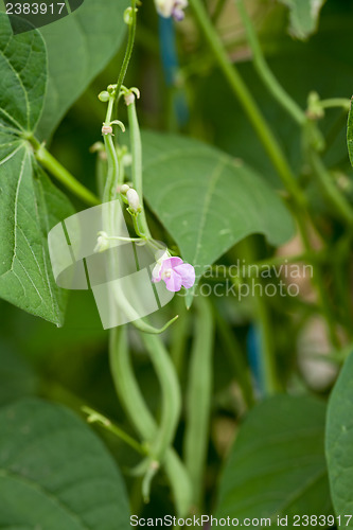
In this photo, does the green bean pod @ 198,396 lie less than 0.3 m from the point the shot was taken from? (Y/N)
N

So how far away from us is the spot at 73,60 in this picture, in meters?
0.470 m

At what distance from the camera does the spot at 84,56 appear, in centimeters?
47.1 cm

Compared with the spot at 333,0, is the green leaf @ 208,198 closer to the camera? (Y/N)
Y

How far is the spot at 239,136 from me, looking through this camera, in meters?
0.590 m

